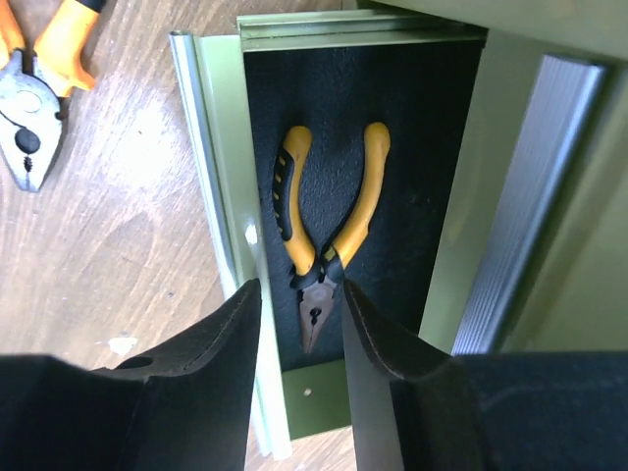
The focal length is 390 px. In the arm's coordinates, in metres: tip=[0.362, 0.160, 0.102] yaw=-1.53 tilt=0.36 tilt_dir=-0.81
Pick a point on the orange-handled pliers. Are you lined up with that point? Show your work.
Orange-handled pliers: pixel (33, 90)
Spot straight below the gripper: (274, 216)
Offset right in the image ≈ -0.089 m
Offset up in the image ≈ 0.063 m
Image right, in the arm's axes = (cos(yaw), sin(yaw)) = (cos(-1.53), sin(-1.53)) = (0.041, -0.999)
Image up, in the arm's axes = (-sin(yaw), cos(yaw)) = (0.999, 0.041)
Move = offset right * image right + offset up * image up = -0.089 * (0.041, -0.999) + 0.063 * (0.999, 0.041) = (0.059, 0.091) m
Target = tip + move = (0.362, 0.160) + (0.059, 0.091) = (0.421, 0.251) m
Length of the move = sqrt(0.059^2 + 0.091^2) = 0.108 m
Lined up (within 0.02 m)? 0.108 >= 0.02, so no
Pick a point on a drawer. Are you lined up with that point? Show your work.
Drawer: pixel (335, 73)
Spot straight below the gripper: (274, 216)
Offset right in the image ≈ 0.035 m
Offset up in the image ≈ 0.062 m
Image right, in the arm's axes = (cos(yaw), sin(yaw)) = (cos(-1.53), sin(-1.53)) = (0.041, -0.999)
Image up, in the arm's axes = (-sin(yaw), cos(yaw)) = (0.999, 0.041)
Move = offset right * image right + offset up * image up = 0.035 * (0.041, -0.999) + 0.062 * (0.999, 0.041) = (0.063, -0.032) m
Target = tip + move = (0.362, 0.160) + (0.063, -0.032) = (0.425, 0.128) m
Length of the move = sqrt(0.063^2 + (-0.032)^2) = 0.071 m
Lined up (within 0.02 m)? 0.071 >= 0.02, so no
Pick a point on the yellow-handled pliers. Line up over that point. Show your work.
Yellow-handled pliers: pixel (317, 275)
Spot straight below the gripper: (274, 216)
Offset right in the image ≈ 0.021 m
Offset up in the image ≈ -0.042 m
Image right, in the arm's axes = (cos(yaw), sin(yaw)) = (cos(-1.53), sin(-1.53)) = (0.041, -0.999)
Image up, in the arm's axes = (-sin(yaw), cos(yaw)) = (0.999, 0.041)
Move = offset right * image right + offset up * image up = 0.021 * (0.041, -0.999) + (-0.042) * (0.999, 0.041) = (-0.041, -0.023) m
Target = tip + move = (0.362, 0.160) + (-0.041, -0.023) = (0.321, 0.137) m
Length of the move = sqrt((-0.041)^2 + (-0.023)^2) = 0.047 m
Lined up before moving (within 0.02 m)? 0.047 >= 0.02, so no
